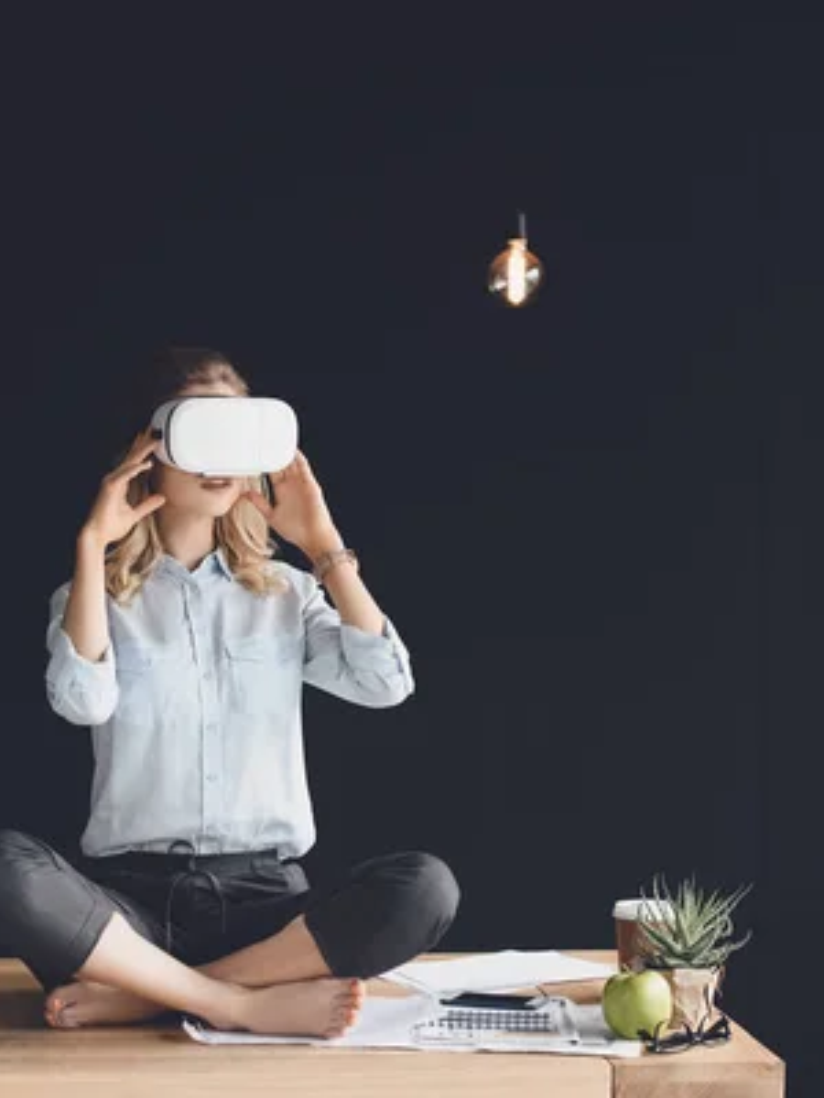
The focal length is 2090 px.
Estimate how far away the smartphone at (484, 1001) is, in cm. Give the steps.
Edge pixels: (441, 1000), (538, 1003)
True span across the view ≈ 15.7 cm
Span in pixels = √((538 - 441)² + (1003 - 1000)²) = 97 px
Distance = focal length · true span / span in pixels = 2090 · 15.7 / 97 = 338.3 cm
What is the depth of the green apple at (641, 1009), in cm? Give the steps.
Edge pixels: (600, 1005), (673, 1005)
True span across the view ≈ 10.9 cm
Span in pixels = 673 - 600 = 73 px
Distance = focal length · true span / span in pixels = 2090 · 10.9 / 73 = 312.1 cm
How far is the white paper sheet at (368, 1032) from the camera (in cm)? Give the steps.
Edge pixels: (182, 1022), (429, 1020)
True span across the view ≈ 38.1 cm
Span in pixels = √((429 - 182)² + (1022 - 1020)²) = 247 px
Distance = focal length · true span / span in pixels = 2090 · 38.1 / 247 = 322.4 cm
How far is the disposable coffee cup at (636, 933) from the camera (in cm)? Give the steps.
Edge pixels: (638, 898), (638, 968)
True span across the view ≈ 11.5 cm
Span in pixels = 968 - 898 = 70 px
Distance = focal length · true span / span in pixels = 2090 · 11.5 / 70 = 343.4 cm
